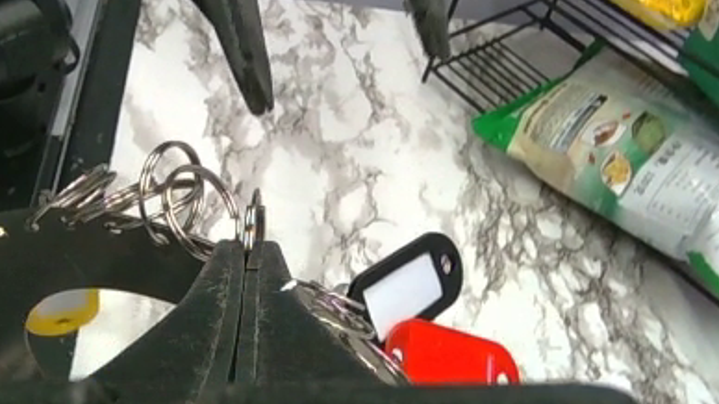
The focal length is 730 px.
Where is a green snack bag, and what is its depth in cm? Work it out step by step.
Location: (601, 132)
Endpoints: (634, 233), (711, 122)
Span in the image = sqrt((711 - 634)**2 + (233 - 122)**2) = 135 px
Physical span ~ 9.9 cm
Depth = focal length * physical span / span in the image = 730 * 9.9 / 135 = 53.5 cm
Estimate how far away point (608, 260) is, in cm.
58.2
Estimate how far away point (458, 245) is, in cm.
56.8
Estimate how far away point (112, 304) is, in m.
0.48
